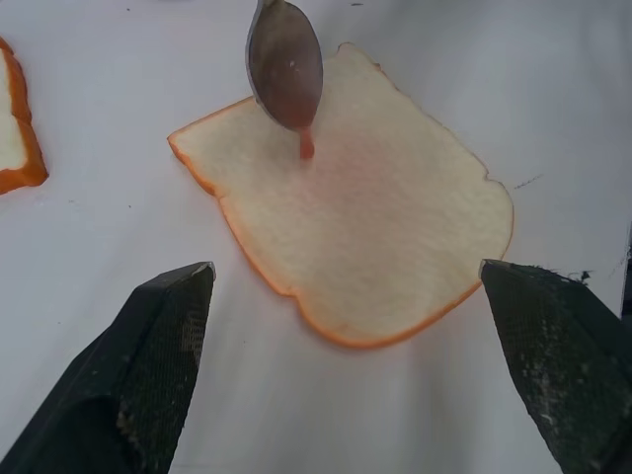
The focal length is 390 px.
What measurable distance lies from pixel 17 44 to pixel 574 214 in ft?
1.055

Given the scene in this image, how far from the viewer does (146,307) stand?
0.234 ft

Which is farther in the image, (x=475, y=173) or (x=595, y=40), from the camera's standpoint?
(x=595, y=40)

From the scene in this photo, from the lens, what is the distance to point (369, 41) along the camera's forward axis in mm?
222

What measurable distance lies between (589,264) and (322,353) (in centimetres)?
11.3

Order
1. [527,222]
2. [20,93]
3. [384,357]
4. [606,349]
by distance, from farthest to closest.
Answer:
[20,93]
[527,222]
[384,357]
[606,349]

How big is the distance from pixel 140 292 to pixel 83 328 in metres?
0.096

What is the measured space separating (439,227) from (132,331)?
0.128m

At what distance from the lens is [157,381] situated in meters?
0.068

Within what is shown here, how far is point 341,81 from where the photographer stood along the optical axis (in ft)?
0.672

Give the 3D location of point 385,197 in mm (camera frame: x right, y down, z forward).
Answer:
(31, -19, 169)

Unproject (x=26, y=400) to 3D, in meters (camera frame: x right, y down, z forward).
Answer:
(-0.104, 0.057, 0.140)

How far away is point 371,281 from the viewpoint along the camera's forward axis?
0.152m

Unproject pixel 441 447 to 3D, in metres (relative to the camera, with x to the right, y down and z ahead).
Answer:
(0.042, 0.068, 0.127)

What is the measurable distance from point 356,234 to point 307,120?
50 mm

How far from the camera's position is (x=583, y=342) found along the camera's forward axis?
6.4 cm

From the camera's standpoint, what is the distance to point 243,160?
0.589ft

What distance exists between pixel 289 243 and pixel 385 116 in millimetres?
84

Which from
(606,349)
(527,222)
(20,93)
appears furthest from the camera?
(20,93)

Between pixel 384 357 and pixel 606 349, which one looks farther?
pixel 384 357

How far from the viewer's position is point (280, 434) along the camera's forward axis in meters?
0.131

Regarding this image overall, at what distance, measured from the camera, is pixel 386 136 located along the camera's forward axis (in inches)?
7.28
